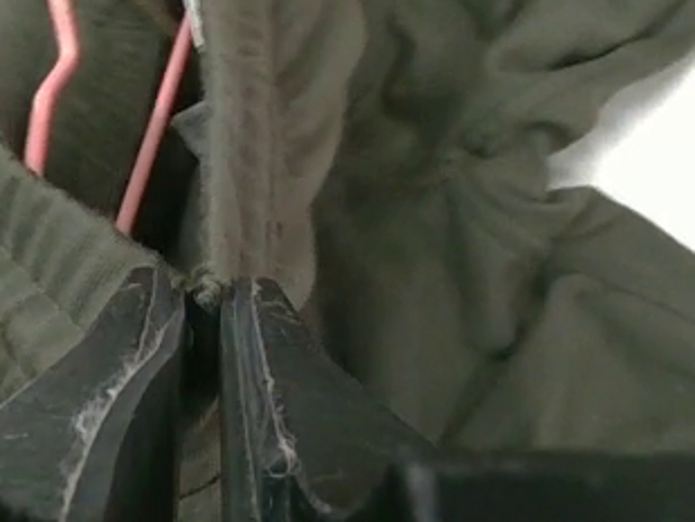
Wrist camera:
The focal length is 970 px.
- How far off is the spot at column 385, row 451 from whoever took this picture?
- Roughly 8.2 cm.
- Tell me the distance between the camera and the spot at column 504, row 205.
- It's roughly 38.4 cm from the lens.
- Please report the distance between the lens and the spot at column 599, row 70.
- Depth: 39.1 cm.
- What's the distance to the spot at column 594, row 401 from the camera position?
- Somewhere near 37.0 cm.
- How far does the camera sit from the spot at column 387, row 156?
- The spot at column 387, row 156 sits about 40.3 cm away.
